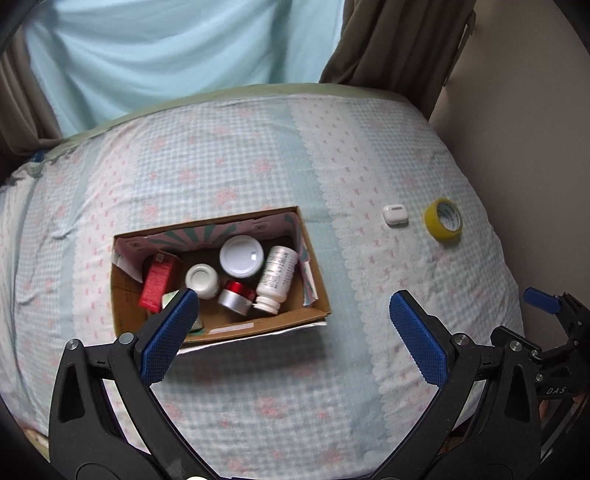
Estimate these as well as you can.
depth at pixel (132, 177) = 43.8cm.
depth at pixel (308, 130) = 54.2cm.
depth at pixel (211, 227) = 32.5cm.
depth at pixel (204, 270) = 33.2cm.
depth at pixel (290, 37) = 64.5cm.
